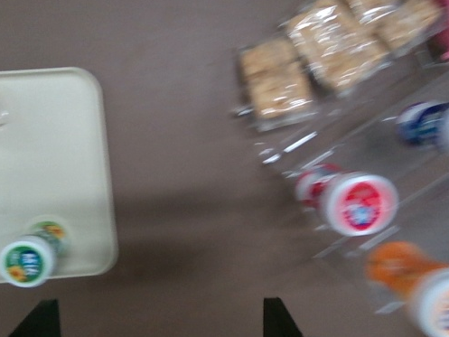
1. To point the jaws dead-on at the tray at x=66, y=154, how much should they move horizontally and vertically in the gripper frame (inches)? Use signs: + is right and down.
(-5.7, -2.0)
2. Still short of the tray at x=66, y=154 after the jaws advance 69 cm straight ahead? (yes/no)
no
